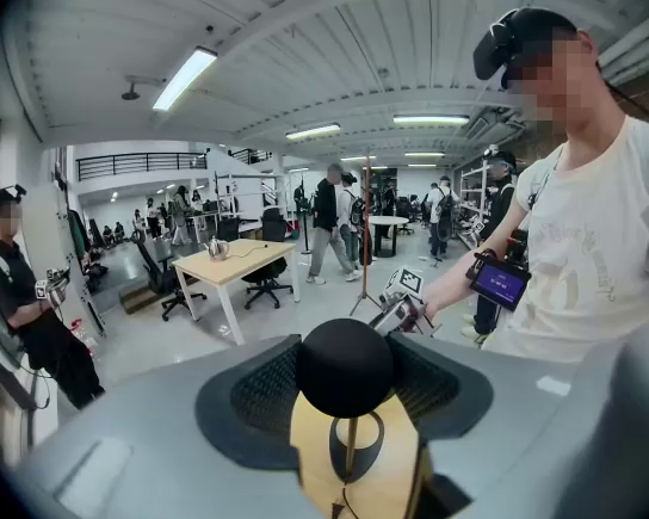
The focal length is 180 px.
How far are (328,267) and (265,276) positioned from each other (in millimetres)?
1394

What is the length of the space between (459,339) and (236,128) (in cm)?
520.5

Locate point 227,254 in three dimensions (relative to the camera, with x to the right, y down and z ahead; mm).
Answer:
(-1021, -41, 1807)

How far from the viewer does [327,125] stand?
2.76m

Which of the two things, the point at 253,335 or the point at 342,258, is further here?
the point at 342,258

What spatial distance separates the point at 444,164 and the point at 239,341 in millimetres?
6264

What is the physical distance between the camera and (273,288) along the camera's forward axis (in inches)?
94.39

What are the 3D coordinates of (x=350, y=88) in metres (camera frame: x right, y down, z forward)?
(0.318, -2.501, 1.996)

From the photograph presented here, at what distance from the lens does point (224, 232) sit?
3.17 m

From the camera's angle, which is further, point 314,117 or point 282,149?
point 282,149

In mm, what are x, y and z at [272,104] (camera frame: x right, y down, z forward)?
(-933, -2566, 2398)

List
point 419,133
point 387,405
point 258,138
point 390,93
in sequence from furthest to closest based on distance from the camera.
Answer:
point 258,138 > point 419,133 > point 390,93 > point 387,405

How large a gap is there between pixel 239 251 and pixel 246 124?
3050 millimetres

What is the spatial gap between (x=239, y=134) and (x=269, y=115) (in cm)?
110.5

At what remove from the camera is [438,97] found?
1.67 metres

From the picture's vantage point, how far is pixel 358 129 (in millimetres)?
3731

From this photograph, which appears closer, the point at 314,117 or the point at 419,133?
the point at 314,117

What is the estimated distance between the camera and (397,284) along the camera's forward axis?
0.37m

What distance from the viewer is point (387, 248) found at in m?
3.85

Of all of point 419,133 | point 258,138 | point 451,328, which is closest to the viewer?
point 451,328

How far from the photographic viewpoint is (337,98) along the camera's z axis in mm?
2304

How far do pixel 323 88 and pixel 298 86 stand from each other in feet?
1.22

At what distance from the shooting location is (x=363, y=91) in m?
2.04
